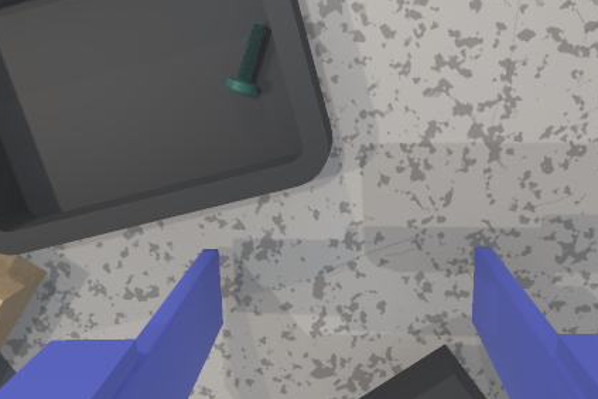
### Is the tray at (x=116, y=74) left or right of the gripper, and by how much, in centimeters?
left by 6.2 centimeters

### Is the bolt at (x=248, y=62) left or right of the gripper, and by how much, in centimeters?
left by 2.5 centimeters

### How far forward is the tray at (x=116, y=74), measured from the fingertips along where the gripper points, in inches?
0.2 inches

